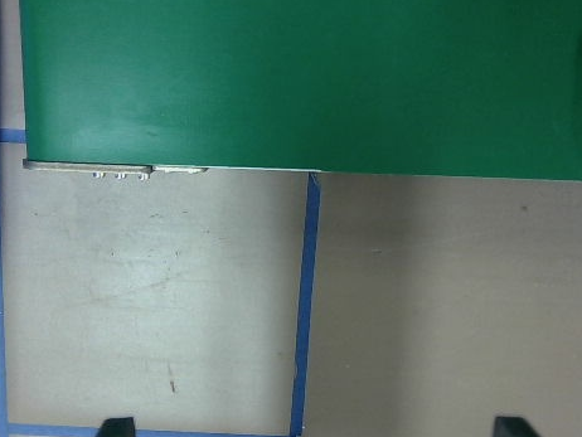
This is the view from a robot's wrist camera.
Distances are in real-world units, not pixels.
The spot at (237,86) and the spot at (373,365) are 252 mm apart.
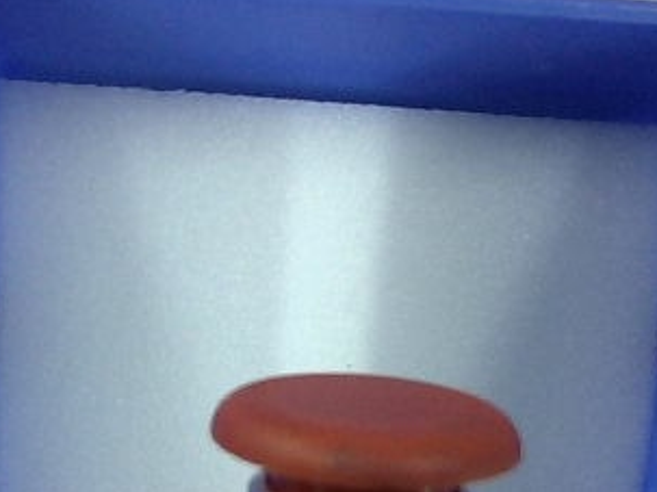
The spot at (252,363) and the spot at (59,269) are 55 mm apart.
